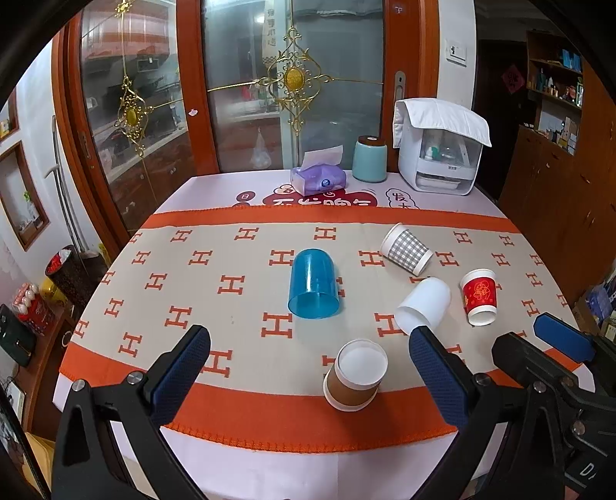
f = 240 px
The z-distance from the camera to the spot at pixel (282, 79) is 0.60 m.
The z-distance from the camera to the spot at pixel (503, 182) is 1.70 m.
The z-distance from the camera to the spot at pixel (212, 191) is 0.69 m.
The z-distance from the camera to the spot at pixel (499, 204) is 1.71 m.
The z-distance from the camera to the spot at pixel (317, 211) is 0.58 m.
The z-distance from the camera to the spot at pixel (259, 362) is 0.30 m.
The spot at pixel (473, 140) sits 0.53 m from the camera.
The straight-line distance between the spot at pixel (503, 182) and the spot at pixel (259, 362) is 2.68 m.
